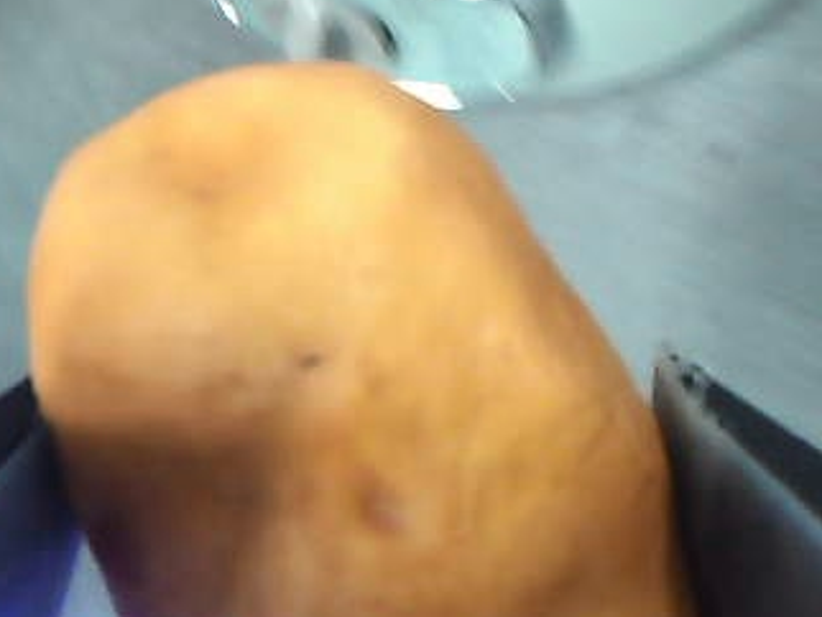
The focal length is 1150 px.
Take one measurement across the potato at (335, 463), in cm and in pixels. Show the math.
Physical span ≈ 5.3 cm
Edges: (92, 552), (622, 360)
Span in pixels = sqrt((622 - 92)^2 + (552 - 360)^2) = 564 px
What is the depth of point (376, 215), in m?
0.100
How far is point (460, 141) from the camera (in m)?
0.113
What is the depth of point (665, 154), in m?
0.373
